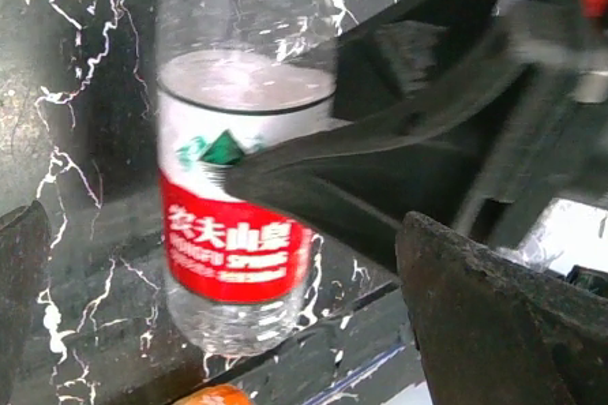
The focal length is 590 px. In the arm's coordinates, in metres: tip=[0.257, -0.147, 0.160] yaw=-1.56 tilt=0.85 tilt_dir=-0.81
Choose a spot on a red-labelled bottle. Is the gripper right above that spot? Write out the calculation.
Red-labelled bottle: pixel (247, 32)
Going straight down, the gripper lands at: (11, 101)
Offset right in the picture ≈ 0.044 m
Offset up in the picture ≈ 0.037 m
Picture right, in the arm's axes = (cos(yaw), sin(yaw)) = (cos(-1.56), sin(-1.56)) = (0.011, -1.000)
Picture up, in the arm's axes = (-sin(yaw), cos(yaw)) = (1.000, 0.011)
Move = offset right · picture right + offset up · picture up = 0.044 · (0.011, -1.000) + 0.037 · (1.000, 0.011) = (0.037, -0.044) m
Target = tip + move = (0.257, -0.147) + (0.037, -0.044) = (0.294, -0.191) m
Length of the move = √(0.037² + (-0.044)²) = 0.057 m
Lined up (within 0.02 m)? 0.057 ≥ 0.02, so no
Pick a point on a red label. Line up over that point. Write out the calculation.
Red label: pixel (235, 244)
Going straight down, the gripper lands at: (11, 101)
Offset right in the picture ≈ 0.047 m
Offset up in the picture ≈ -0.047 m
Picture right, in the arm's axes = (cos(yaw), sin(yaw)) = (cos(-1.56), sin(-1.56)) = (0.011, -1.000)
Picture up, in the arm's axes = (-sin(yaw), cos(yaw)) = (1.000, 0.011)
Move = offset right · picture right + offset up · picture up = 0.047 · (0.011, -1.000) + (-0.047) · (1.000, 0.011) = (-0.046, -0.048) m
Target = tip + move = (0.257, -0.147) + (-0.046, -0.048) = (0.211, -0.195) m
Length of the move = √((-0.046)² + (-0.048)²) = 0.066 m
Lined up before the move (within 0.02 m)? 0.066 ≥ 0.02, so no
